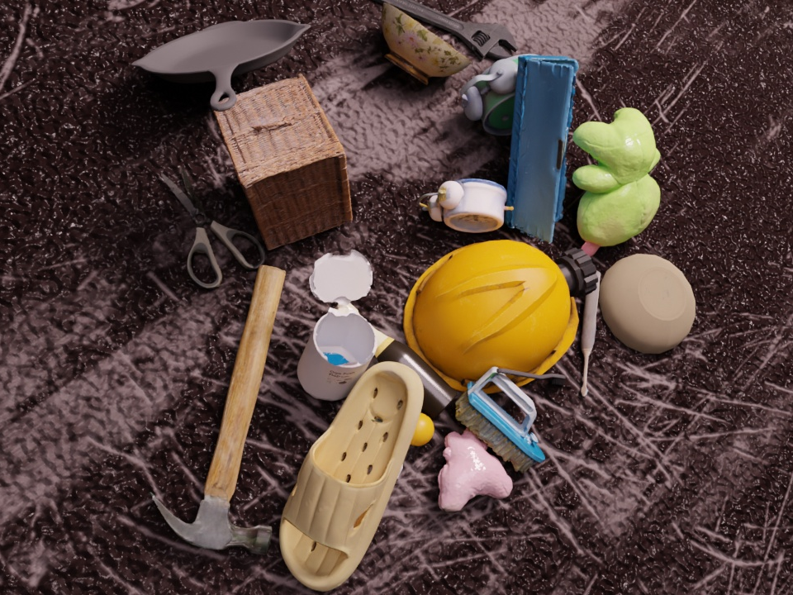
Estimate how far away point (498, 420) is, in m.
0.914
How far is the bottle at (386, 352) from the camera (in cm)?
94.2
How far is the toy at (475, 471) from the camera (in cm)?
92.8
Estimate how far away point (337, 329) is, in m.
0.843
